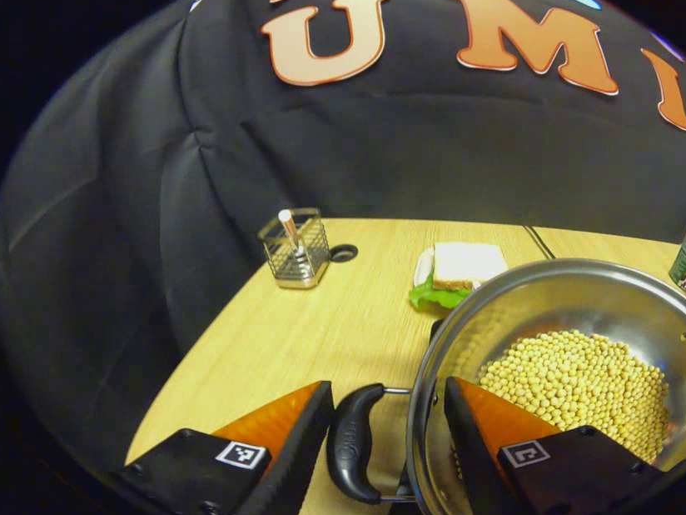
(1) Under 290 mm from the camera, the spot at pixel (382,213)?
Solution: no
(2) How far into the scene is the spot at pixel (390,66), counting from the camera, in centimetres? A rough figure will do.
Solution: 41 cm
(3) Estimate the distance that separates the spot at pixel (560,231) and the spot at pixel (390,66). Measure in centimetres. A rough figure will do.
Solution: 56 cm
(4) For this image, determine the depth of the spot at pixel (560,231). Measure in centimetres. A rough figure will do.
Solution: 46 cm
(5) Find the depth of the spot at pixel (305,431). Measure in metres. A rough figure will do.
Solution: 0.09 m
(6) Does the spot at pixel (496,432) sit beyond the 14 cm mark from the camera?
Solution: no
